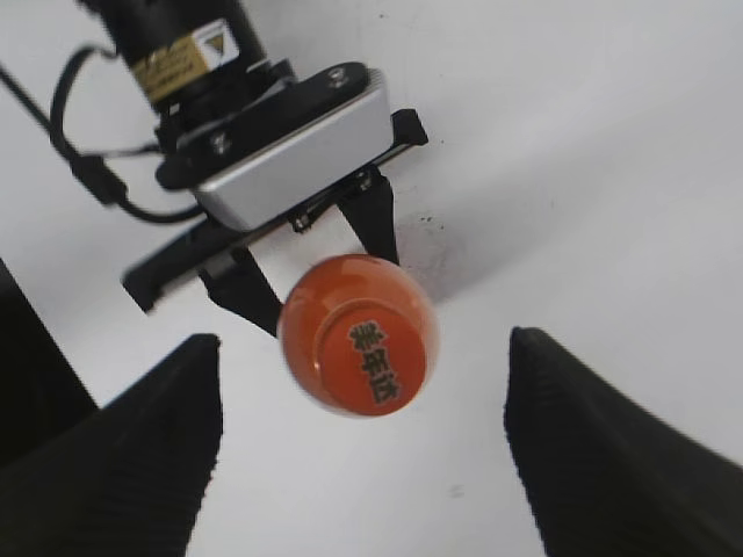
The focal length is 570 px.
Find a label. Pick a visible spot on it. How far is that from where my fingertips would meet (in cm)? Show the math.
Where the fingertips would meet: pixel (368, 377), depth ≈ 12.1 cm
Label: pixel (207, 49), depth ≈ 24.1 cm
Ahead = object depth - fingertip depth = 24.1 - 12.1 = 12.0 cm
Right of the fingertips ≈ -6.9 cm
Down from the fingertips ≈ -11.3 cm
Straight-line distance = sqrt(ahead^2 + right^2 + down^2) = sqrt(12.0^2 + (-6.9)^2 + (-11.3)^2) = 17.9 cm
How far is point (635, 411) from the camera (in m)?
0.087
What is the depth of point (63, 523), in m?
0.060
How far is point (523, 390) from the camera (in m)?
0.110
